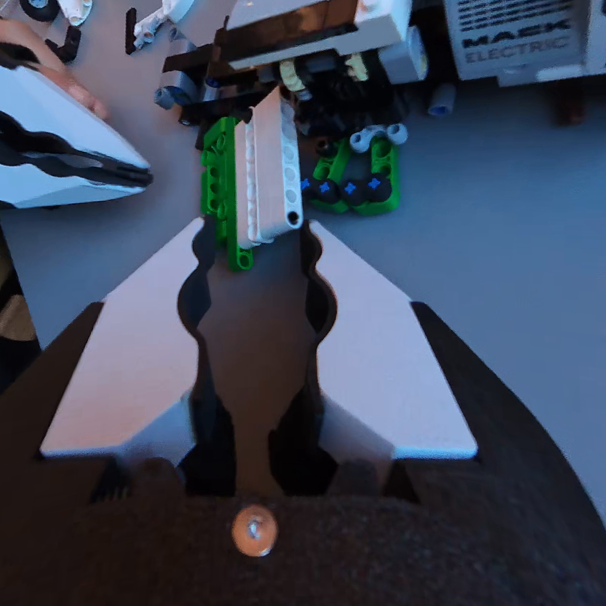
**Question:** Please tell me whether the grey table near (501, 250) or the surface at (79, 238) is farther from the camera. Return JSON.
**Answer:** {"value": "surface at (79, 238)"}

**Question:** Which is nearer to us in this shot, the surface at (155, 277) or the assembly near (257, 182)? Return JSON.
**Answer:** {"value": "surface at (155, 277)"}

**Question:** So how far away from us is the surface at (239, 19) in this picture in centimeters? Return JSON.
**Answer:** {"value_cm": 9.8}

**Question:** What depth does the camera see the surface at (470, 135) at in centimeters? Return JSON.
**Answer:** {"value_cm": 12.7}

